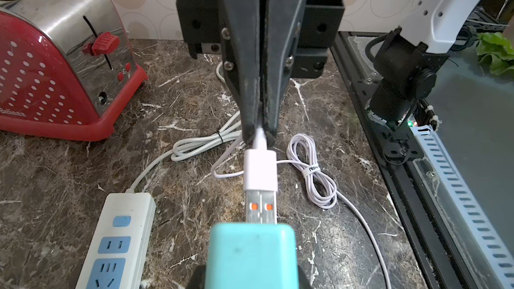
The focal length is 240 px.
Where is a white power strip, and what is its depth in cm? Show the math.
Pixel: (111, 256)
Opposite edges: (88, 250), (143, 268)
Apparent size = sqrt((143 - 88)^2 + (268 - 250)^2) = 58 px
Physical size: about 6.5 cm
Depth = focal length * physical size / apparent size = 240 * 6.5 / 58 = 26.9 cm
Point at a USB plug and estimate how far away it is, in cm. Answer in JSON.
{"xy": [260, 169], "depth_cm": 9.6}
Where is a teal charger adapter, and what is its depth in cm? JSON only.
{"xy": [250, 279], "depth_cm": 6.5}
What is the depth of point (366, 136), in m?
0.445
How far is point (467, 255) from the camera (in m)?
0.317
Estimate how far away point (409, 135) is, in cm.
42.9
